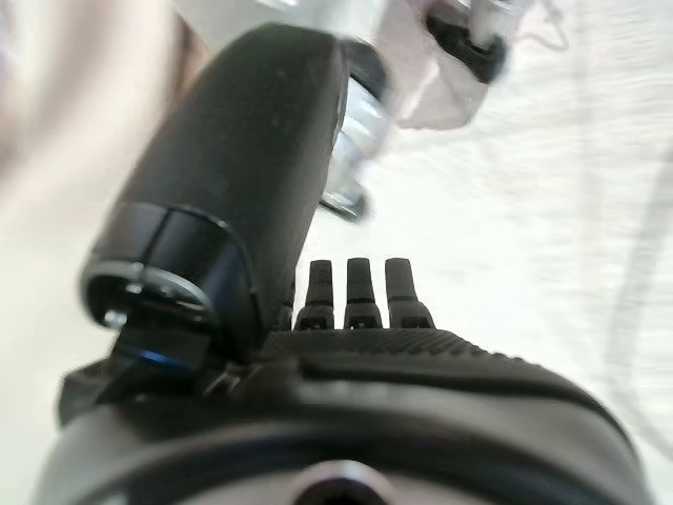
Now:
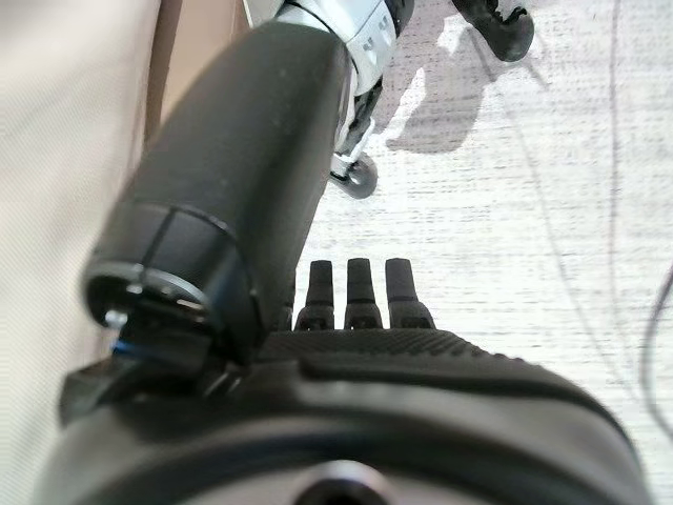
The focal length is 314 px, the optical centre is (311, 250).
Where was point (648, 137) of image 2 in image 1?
[630, 141]
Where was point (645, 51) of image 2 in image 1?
[625, 57]
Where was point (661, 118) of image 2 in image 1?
[642, 123]
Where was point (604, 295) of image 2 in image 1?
[586, 295]
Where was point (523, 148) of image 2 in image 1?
[505, 161]
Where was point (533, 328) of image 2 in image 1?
[520, 329]
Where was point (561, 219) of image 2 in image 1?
[543, 226]
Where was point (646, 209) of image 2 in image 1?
[627, 213]
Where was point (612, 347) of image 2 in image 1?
[597, 344]
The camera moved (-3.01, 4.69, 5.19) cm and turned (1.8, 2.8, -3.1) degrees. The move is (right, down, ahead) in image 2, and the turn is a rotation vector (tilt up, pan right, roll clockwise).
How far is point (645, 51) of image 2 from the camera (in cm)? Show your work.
In image 1: (625, 57)
Lens distortion: too large to triangulate
Depth by eye ≈ 50.0 cm
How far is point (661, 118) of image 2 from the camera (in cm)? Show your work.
In image 1: (642, 123)
Lens distortion: too large to triangulate
Depth by eye ≈ 49.4 cm
